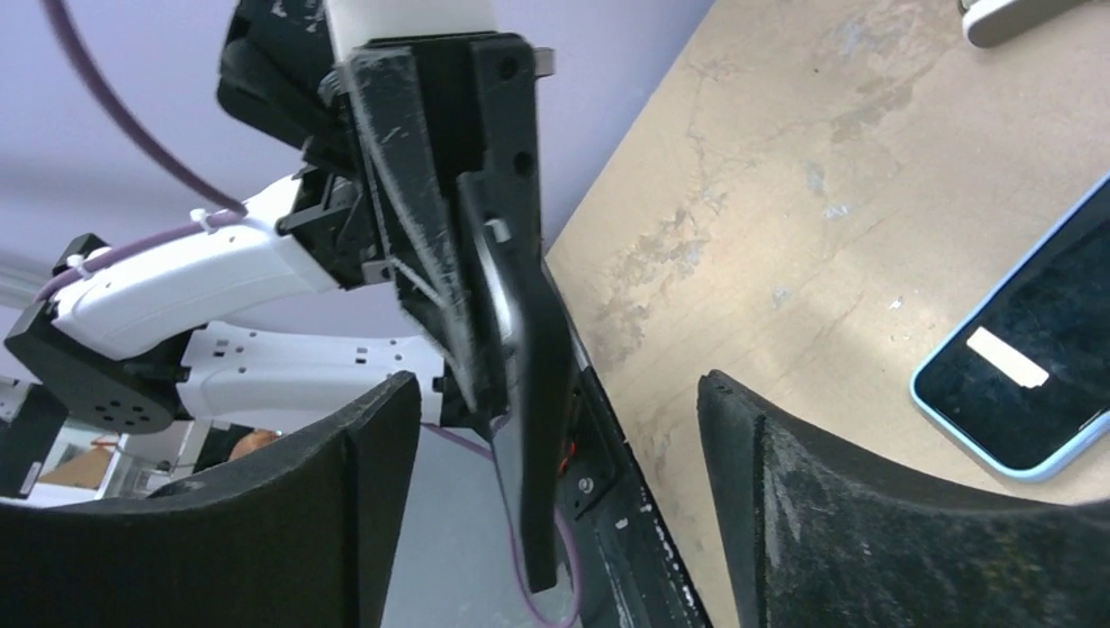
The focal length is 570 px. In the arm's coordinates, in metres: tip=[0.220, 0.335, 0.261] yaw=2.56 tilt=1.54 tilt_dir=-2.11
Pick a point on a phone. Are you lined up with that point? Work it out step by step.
Phone: pixel (1011, 385)
Spot straight below the gripper: (979, 531)
Gap right in the image ≈ 0.042 m
Gap up in the image ≈ 0.056 m
Image right, in the arm's axes = (cos(yaw), sin(yaw)) = (cos(2.56), sin(2.56)) = (-0.836, 0.549)
Image up, in the arm's axes = (-sin(yaw), cos(yaw)) = (-0.549, -0.836)
Move = gap right × image right + gap up × image up = 0.042 × (-0.836, 0.549) + 0.056 × (-0.549, -0.836) = (-0.066, -0.024) m
New position = tip + move = (0.220, 0.335) + (-0.066, -0.024) = (0.154, 0.311) m
Length of the move = √((-0.066)² + (-0.024)²) = 0.070 m
Lined up (within 0.02 m)? 0.070 ≥ 0.02, so no
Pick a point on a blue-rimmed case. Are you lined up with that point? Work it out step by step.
Blue-rimmed case: pixel (1046, 470)
Spot straight below the gripper: (979, 531)
Gap right in the image ≈ 0.039 m
Gap up in the image ≈ 0.016 m
Image right, in the arm's axes = (cos(yaw), sin(yaw)) = (cos(2.56), sin(2.56)) = (-0.836, 0.549)
Image up, in the arm's axes = (-sin(yaw), cos(yaw)) = (-0.549, -0.836)
Move = gap right × image right + gap up × image up = 0.039 × (-0.836, 0.549) + 0.016 × (-0.549, -0.836) = (-0.041, 0.008) m
New position = tip + move = (0.220, 0.335) + (-0.041, 0.008) = (0.179, 0.343) m
Length of the move = √((-0.041)² + 0.008²) = 0.042 m
Lined up (within 0.02 m)? 0.042 ≥ 0.02, so no
